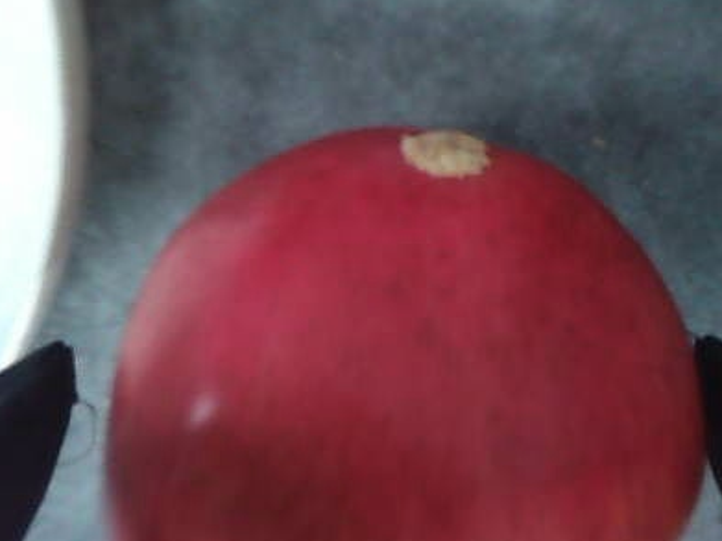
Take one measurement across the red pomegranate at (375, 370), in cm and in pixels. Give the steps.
True size ≈ 6.8 cm
Edge pixels: (119, 370), (693, 370)
Apparent size = 693 - 119 = 574 px
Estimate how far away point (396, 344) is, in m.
0.086
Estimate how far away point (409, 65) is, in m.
0.147
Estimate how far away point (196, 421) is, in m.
0.087
